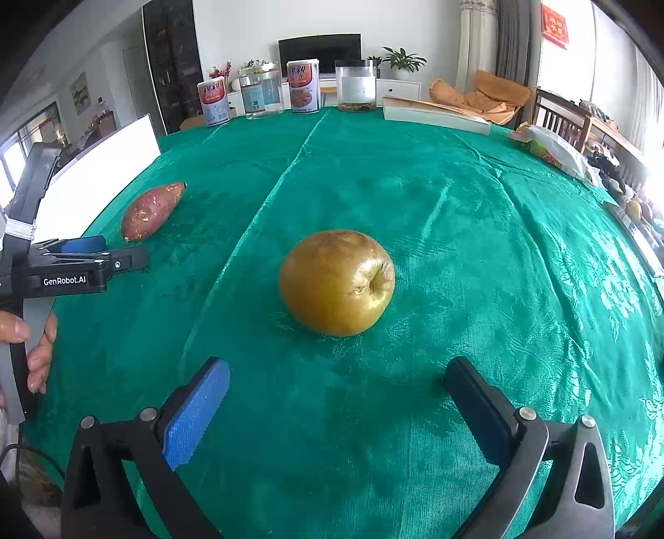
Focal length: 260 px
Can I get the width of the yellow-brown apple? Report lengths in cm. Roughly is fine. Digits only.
5
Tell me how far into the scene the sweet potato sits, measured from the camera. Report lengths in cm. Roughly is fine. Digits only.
18
